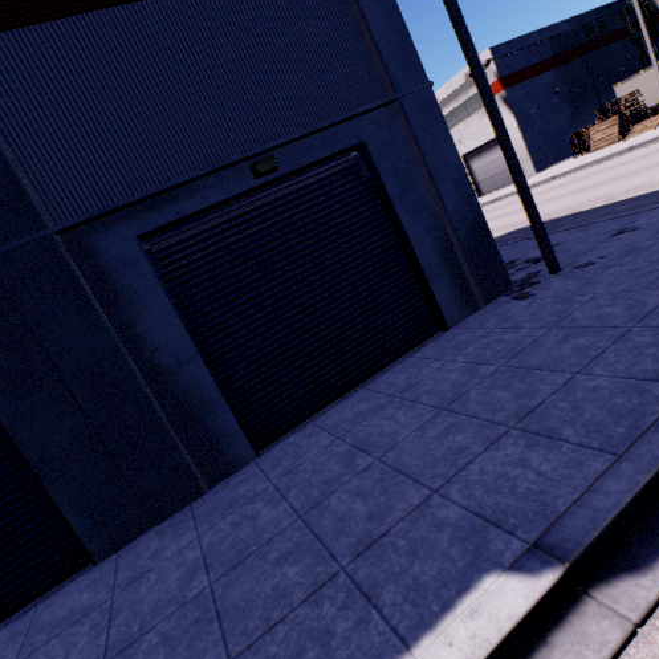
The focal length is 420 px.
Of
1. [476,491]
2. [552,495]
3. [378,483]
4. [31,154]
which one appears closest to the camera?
[552,495]

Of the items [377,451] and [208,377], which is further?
[208,377]

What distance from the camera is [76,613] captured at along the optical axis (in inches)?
221

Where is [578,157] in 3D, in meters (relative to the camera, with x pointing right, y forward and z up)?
(19.21, 33.29, 13.32)

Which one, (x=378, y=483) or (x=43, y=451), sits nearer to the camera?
(x=378, y=483)

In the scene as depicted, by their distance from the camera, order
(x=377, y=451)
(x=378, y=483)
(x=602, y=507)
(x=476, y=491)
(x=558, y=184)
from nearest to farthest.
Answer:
(x=602, y=507), (x=476, y=491), (x=378, y=483), (x=377, y=451), (x=558, y=184)

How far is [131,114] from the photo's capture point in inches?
276

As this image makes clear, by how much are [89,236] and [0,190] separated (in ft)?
4.21

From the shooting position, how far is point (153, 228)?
7.13 m

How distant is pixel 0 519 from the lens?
21.4 ft

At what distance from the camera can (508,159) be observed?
9142 mm

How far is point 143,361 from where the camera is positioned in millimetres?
7067

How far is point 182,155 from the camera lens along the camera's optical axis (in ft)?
24.0

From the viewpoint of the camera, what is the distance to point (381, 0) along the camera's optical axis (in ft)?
28.6

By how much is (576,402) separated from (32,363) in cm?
757

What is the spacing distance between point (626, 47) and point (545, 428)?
177 feet

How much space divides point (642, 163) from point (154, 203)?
69.9ft

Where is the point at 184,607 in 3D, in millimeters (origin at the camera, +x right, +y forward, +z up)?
(-1617, 4707, -3105)

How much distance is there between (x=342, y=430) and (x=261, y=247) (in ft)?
12.5

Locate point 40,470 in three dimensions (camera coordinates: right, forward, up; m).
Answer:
(-4.49, 6.46, -2.18)

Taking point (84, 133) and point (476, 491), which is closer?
point (476, 491)

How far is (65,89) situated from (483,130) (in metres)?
39.9

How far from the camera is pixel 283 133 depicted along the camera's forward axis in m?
8.07
